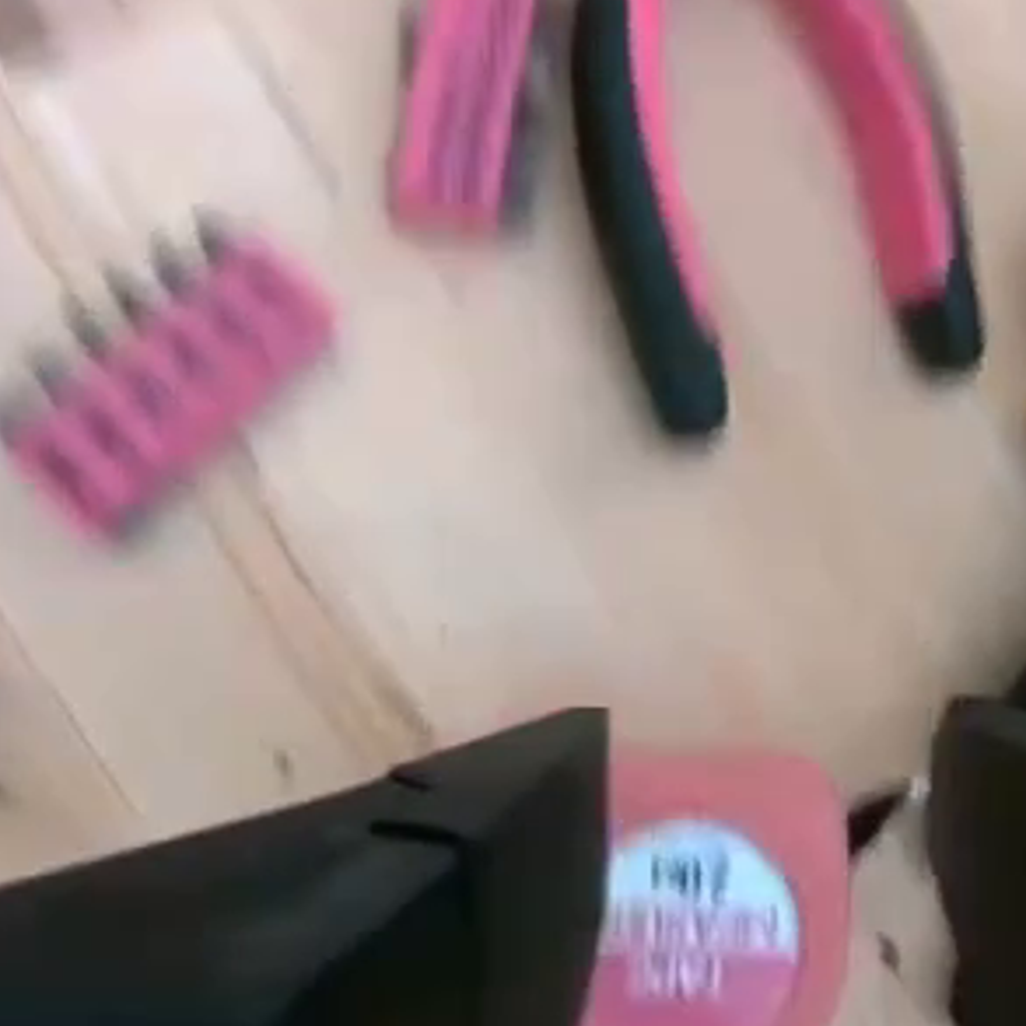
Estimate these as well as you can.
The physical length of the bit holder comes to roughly 4.9 centimeters.
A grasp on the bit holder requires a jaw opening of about 2.9 centimeters.
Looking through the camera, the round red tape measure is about 18.1 centimeters away.
